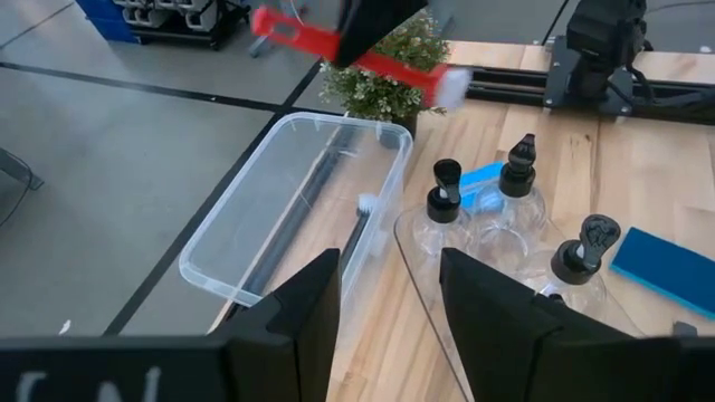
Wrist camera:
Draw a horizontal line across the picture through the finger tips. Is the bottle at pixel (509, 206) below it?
No.
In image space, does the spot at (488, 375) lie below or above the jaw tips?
The spot at (488, 375) appears below the jaw tips in the photo.
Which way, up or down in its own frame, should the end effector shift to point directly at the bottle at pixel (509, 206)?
Move the gripper down.
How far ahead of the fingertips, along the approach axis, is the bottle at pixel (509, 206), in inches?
Approx. 9.2in.
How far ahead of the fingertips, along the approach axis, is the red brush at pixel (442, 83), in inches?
Approx. 9.2in.
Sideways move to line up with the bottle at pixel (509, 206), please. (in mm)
Just about 134mm to the right.
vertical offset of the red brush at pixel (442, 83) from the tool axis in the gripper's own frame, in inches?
The gripper should go 1.9in up.
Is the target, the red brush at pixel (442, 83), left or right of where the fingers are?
Pretty sure it's right.
